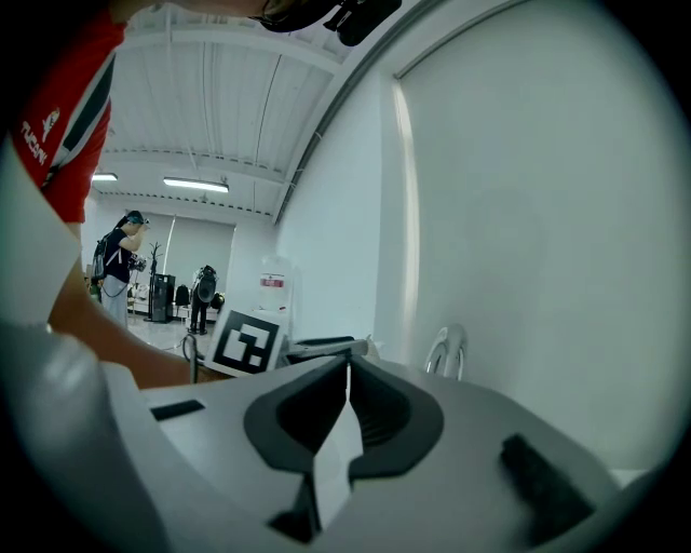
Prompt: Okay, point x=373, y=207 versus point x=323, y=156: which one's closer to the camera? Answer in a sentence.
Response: Pretty sure it's point x=373, y=207.

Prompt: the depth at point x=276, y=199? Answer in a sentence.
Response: Point x=276, y=199 sits about 3.2 metres away.

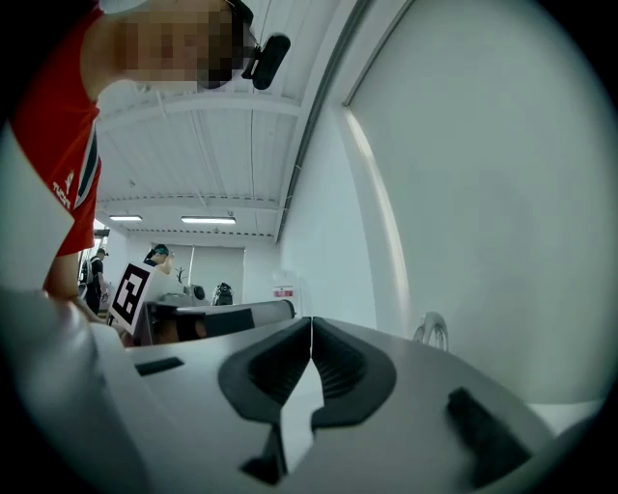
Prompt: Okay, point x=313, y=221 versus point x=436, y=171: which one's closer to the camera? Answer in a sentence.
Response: Pretty sure it's point x=436, y=171.

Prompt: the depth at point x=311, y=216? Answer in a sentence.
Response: Point x=311, y=216 sits about 1.3 metres away.

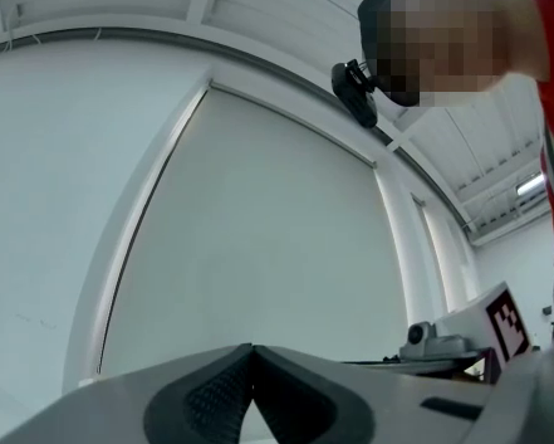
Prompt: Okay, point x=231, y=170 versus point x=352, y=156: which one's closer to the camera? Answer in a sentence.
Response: Pretty sure it's point x=231, y=170.

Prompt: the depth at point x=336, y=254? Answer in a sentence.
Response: Point x=336, y=254 sits about 0.9 metres away.

